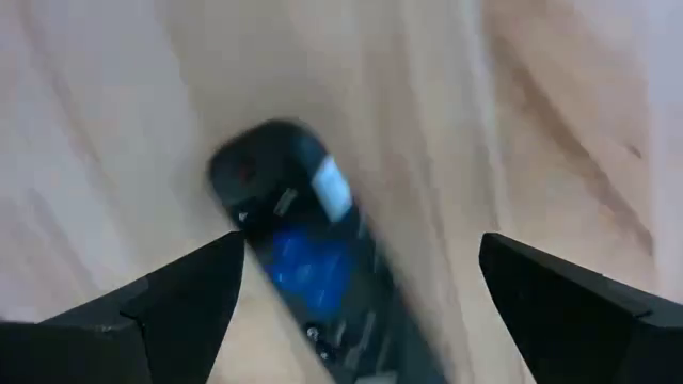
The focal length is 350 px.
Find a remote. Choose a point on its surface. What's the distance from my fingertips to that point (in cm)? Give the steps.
Where the fingertips would meet: pixel (374, 252), depth ≈ 10.9 cm
Remote: pixel (310, 266), depth ≈ 10.9 cm
Forward = object depth - fingertip depth = 10.9 - 10.9 = 0.0 cm
Right of the fingertips ≈ -2.0 cm
Down from the fingertips ≈ 0.4 cm
Straight-line distance = √(forward² + right² + down²) = √(0.0² + (-2.0)² + 0.4²) = 2.0 cm
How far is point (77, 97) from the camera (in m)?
0.114
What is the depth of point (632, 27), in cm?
10.4
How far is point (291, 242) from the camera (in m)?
0.107
